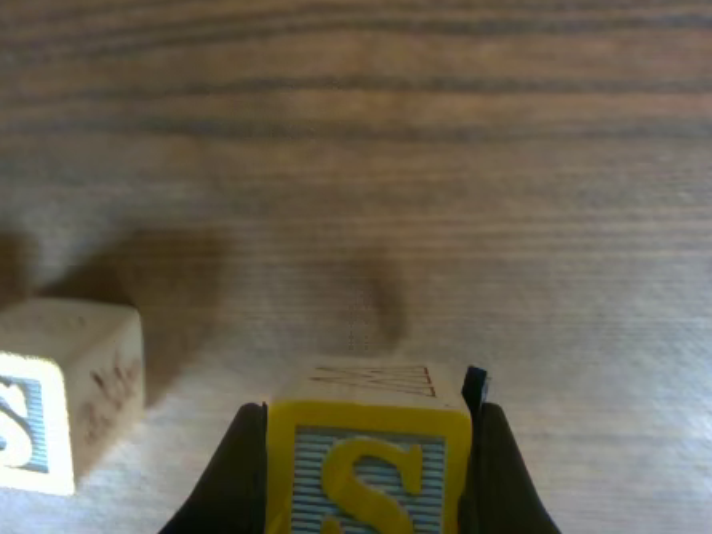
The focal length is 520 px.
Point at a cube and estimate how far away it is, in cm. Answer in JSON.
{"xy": [34, 379], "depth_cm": 10.2}
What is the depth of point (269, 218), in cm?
12.0
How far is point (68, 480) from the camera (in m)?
0.107
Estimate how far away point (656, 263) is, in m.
0.111
